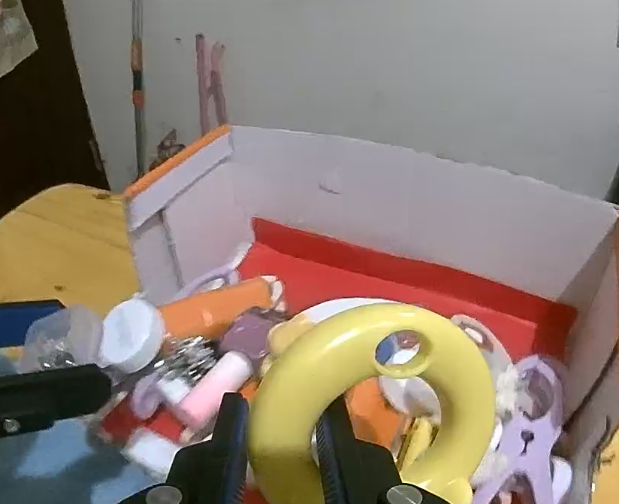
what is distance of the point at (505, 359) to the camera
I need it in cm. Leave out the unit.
25.9
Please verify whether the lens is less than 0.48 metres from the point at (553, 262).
yes
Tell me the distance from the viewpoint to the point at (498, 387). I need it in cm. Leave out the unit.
19.8
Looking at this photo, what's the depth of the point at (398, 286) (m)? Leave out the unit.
0.336
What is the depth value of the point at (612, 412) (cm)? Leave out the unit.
16.7
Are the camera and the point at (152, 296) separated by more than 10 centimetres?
yes
